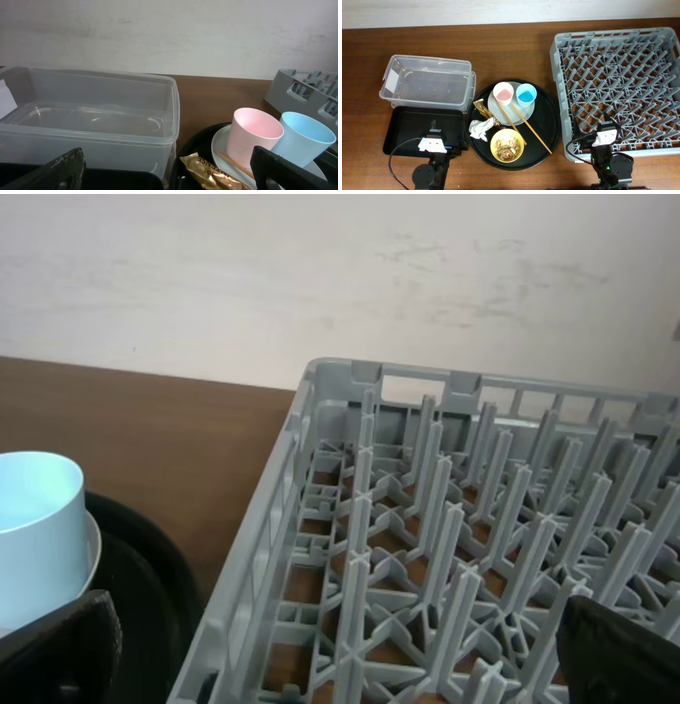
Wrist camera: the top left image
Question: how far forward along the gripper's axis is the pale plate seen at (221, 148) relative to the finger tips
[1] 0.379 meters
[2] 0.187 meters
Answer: [2] 0.187 meters

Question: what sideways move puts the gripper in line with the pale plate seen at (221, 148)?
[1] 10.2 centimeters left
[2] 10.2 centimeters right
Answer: [2] 10.2 centimeters right

